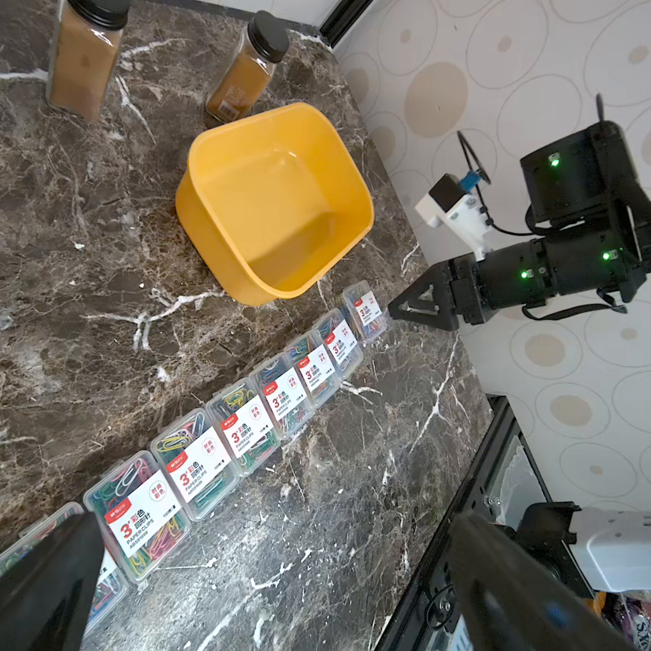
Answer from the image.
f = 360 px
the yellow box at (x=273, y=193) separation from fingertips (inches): 16.1
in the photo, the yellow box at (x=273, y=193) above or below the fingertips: above
